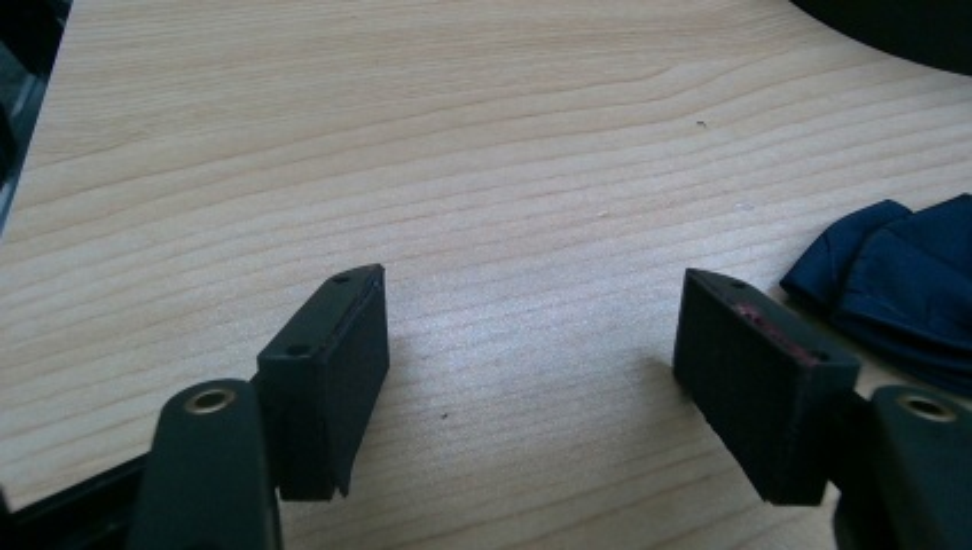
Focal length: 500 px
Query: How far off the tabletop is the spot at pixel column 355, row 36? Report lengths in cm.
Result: 0
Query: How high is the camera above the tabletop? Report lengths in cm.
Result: 10
